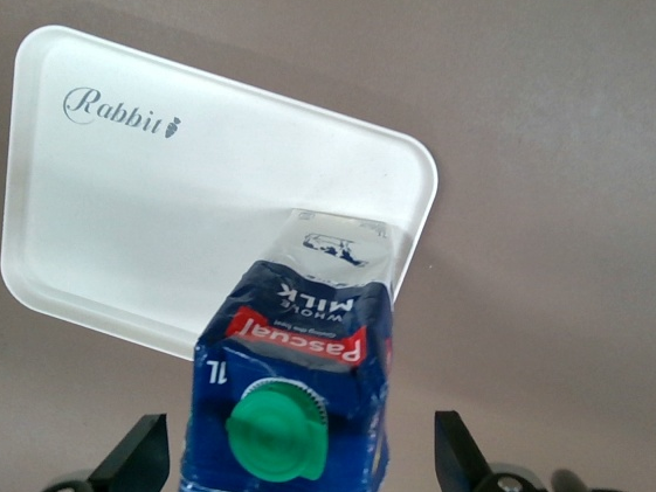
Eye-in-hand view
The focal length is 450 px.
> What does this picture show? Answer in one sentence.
It shows a milk carton at the edge of a white tray on a plain surface, seen from above a gripper's black fingers.
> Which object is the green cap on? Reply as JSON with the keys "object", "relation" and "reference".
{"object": "green cap", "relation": "on", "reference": "milk carton"}
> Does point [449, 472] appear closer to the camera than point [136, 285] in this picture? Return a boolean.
true
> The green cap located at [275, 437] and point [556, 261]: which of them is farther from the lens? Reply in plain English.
From the camera's viewpoint, the farther of the green cap located at [275, 437] and point [556, 261] is point [556, 261].
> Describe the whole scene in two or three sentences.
A blue and white carton of Pascual whole milk with a green cap is in front of the camera, overlapping a white tray marked "Rabbit". The tray lies on a plain brownish-grey surface. Two black gripper fingers show at the bottom of the picture.
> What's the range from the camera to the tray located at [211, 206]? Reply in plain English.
The tray located at [211, 206] has a depth from the camera of 0.339 metres.
